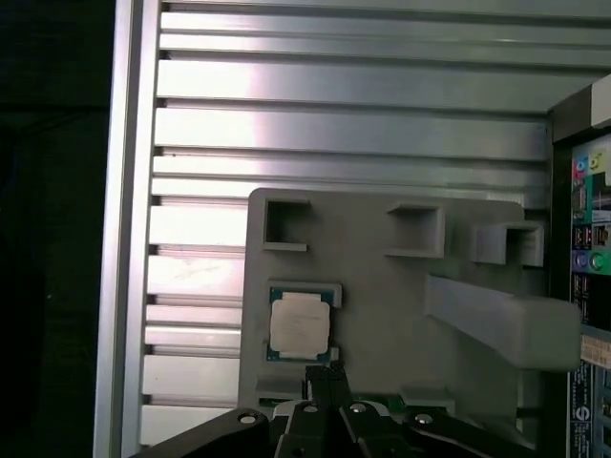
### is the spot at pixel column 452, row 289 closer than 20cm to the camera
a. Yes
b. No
b

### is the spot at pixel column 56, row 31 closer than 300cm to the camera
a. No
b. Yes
b

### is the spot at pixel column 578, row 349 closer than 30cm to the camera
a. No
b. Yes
b

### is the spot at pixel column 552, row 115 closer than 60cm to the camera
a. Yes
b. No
a

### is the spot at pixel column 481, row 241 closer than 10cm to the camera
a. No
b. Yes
a

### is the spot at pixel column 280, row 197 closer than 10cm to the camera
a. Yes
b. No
b

